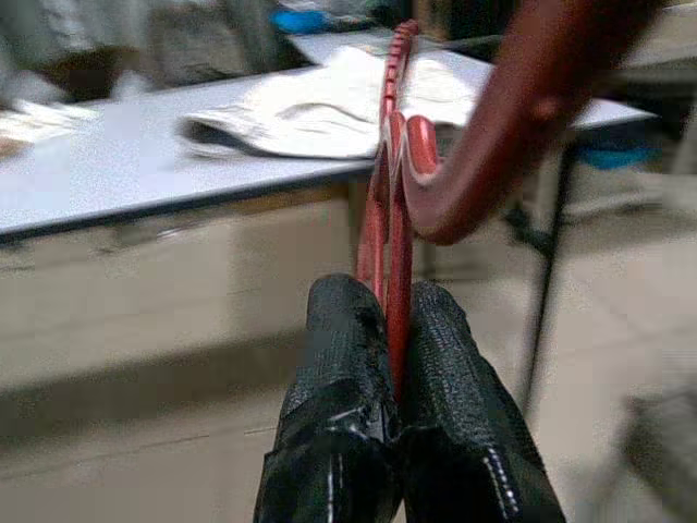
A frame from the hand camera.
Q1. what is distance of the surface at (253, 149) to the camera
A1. Approximately 23.9 in

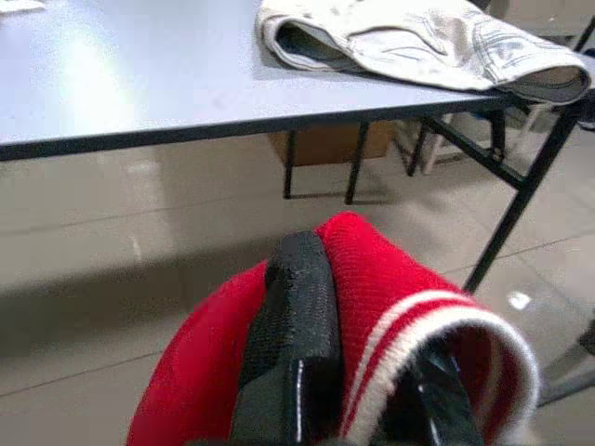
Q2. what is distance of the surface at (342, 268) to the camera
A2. Approximately 2.9 in

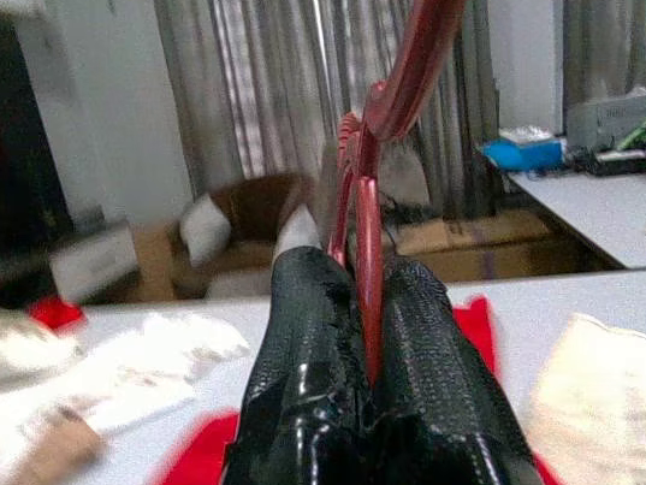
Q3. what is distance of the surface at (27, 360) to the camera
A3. Approximately 25.1 in

